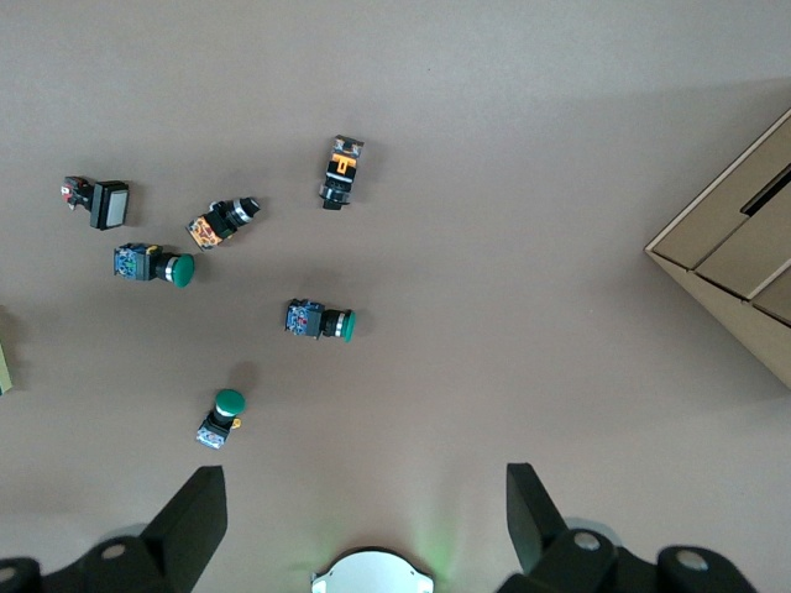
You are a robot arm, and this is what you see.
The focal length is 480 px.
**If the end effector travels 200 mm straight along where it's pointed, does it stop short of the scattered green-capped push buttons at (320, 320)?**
Yes.

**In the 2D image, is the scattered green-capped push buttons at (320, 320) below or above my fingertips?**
In the 2D image, the scattered green-capped push buttons at (320, 320) is above the fingertips.

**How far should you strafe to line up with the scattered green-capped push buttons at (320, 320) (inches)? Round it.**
It's 3 in to the left.

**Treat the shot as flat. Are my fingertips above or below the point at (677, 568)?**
In the shot, the fingertips are above the point at (677, 568).

